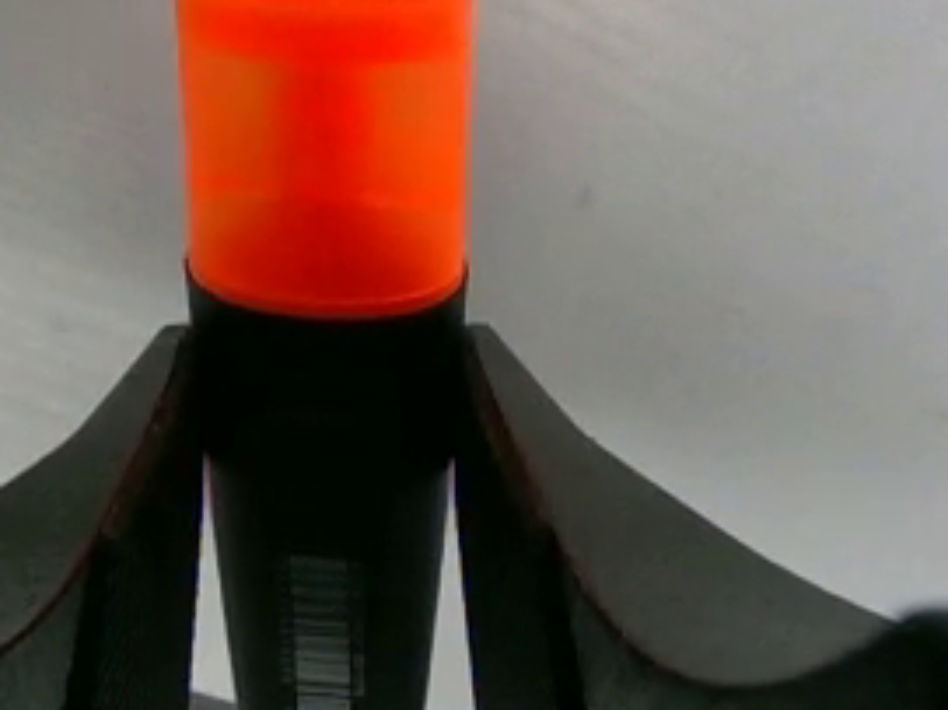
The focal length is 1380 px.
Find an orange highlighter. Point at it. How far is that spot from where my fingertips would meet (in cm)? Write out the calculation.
Where the fingertips would meet: pixel (333, 334), depth ≈ 14.9 cm
Orange highlighter: pixel (323, 43), depth ≈ 11.6 cm
Ahead = object depth − fingertip depth = 11.6 − 14.9 = -3.3 cm
Right of the fingertips ≈ -0.1 cm
Down from the fingertips ≈ -2.8 cm
Straight-line distance = √(ahead² + right² + down²) = √((-3.3)² + (-0.1)² + (-2.8)²) = 4.3 cm
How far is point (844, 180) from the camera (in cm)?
18.6
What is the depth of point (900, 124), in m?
0.183
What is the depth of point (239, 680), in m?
0.162
